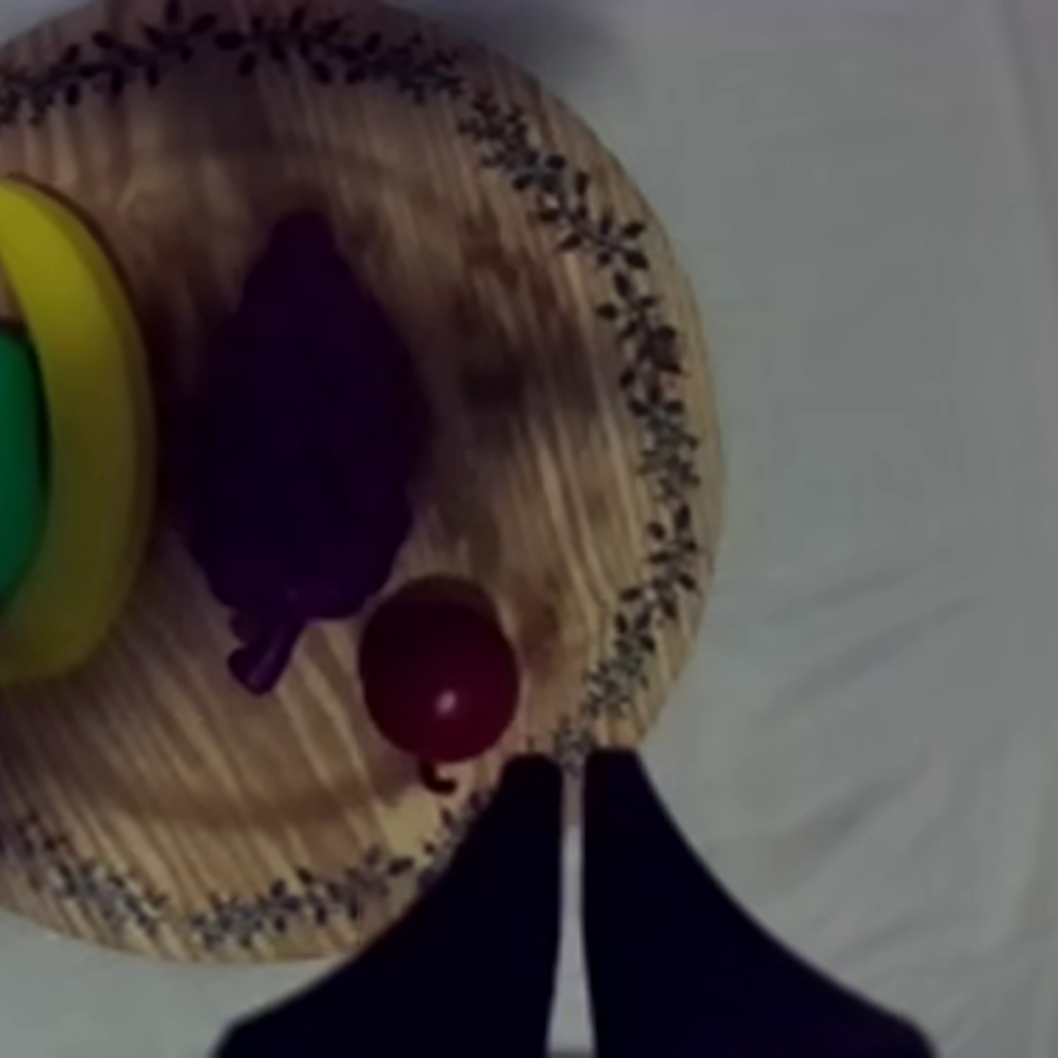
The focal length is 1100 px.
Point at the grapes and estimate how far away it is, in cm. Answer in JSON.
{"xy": [308, 437], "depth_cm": 28.1}
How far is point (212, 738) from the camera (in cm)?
31.2
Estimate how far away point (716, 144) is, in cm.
35.1
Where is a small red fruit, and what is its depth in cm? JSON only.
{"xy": [440, 673], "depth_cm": 30.9}
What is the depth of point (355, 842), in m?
0.33
